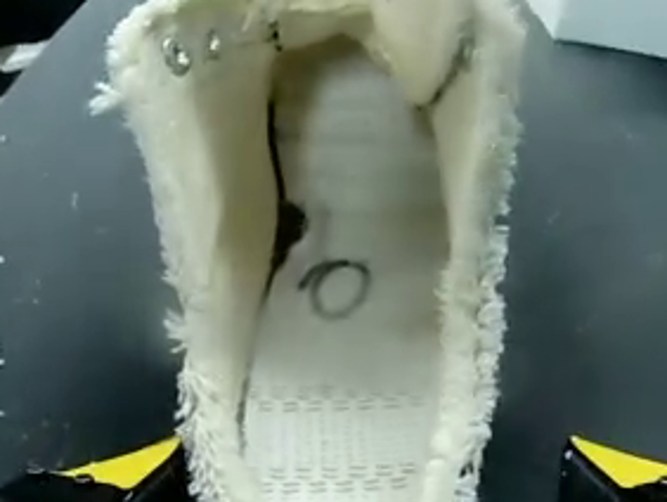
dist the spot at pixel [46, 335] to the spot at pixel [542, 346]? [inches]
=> approx 7.2 inches
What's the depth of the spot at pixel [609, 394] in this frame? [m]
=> 0.146 meters from the camera.
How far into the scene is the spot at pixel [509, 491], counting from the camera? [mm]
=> About 130 millimeters.
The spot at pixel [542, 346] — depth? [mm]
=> Depth: 159 millimeters.
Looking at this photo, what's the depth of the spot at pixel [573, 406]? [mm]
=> Maybe 145 millimeters.
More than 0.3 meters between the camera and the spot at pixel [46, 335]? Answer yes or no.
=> No
